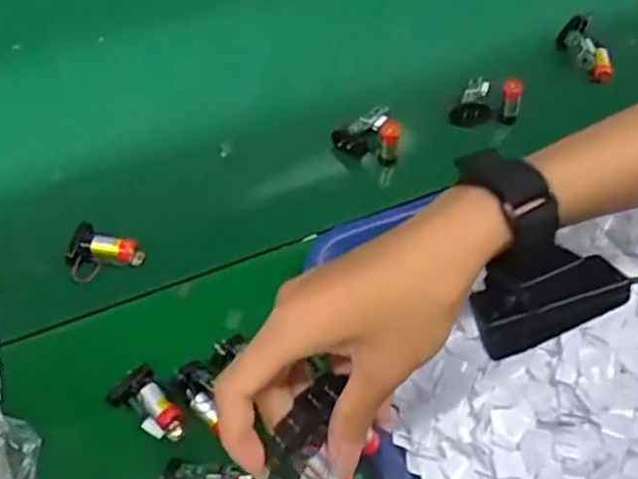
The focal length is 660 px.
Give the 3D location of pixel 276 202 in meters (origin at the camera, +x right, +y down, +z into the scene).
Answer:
(-0.076, -0.070, 1.214)

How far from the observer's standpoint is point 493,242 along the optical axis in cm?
28.4

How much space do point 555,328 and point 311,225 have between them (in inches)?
37.37

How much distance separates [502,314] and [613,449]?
169 millimetres

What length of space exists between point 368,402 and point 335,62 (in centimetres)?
94.5

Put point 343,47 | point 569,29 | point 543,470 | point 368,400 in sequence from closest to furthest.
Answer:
point 368,400
point 543,470
point 569,29
point 343,47

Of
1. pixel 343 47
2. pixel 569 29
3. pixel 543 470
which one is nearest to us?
pixel 543 470

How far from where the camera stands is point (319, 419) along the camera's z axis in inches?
12.98

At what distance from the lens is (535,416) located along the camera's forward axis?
0.41 m

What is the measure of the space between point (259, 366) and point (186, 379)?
15.0 cm

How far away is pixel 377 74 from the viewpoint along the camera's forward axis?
1.22 meters

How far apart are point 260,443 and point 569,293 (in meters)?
0.16

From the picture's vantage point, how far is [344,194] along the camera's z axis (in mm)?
1185

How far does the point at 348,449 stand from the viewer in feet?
1.03

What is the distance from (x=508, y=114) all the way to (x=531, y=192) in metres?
0.29

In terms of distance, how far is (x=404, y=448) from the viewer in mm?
402

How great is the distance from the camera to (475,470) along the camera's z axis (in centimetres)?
39.7

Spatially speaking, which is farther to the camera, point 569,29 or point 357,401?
point 569,29

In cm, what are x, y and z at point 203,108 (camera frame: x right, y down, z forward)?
(-18.7, -21.5, 108.1)

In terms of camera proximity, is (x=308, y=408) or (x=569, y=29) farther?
(x=569, y=29)

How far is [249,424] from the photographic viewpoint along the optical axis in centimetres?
30.0

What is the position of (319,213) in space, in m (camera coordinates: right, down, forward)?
(0.003, -0.048, 1.220)

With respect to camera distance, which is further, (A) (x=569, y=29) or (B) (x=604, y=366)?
(A) (x=569, y=29)
